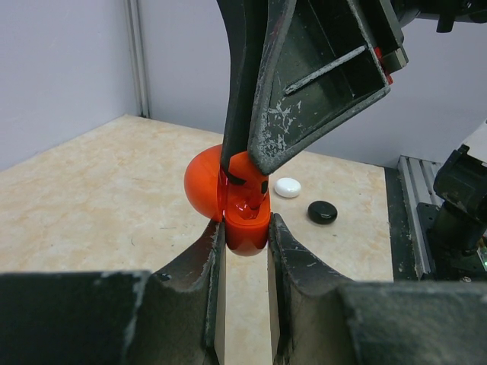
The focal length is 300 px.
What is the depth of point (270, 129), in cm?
11.4
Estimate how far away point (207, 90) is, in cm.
80.8
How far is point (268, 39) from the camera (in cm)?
12.1
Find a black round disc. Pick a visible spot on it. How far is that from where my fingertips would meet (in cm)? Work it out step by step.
Where the fingertips would meet: at (249, 221), depth ≈ 14.9 cm
Black round disc: at (322, 212), depth ≈ 48.6 cm
Forward = object depth − fingertip depth = 48.6 − 14.9 = 33.7 cm
Right of the fingertips ≈ 12.1 cm
Down from the fingertips ≈ 2.9 cm
Distance = √(forward² + right² + down²) = √(33.7² + 12.1² + 2.9²) = 35.9 cm
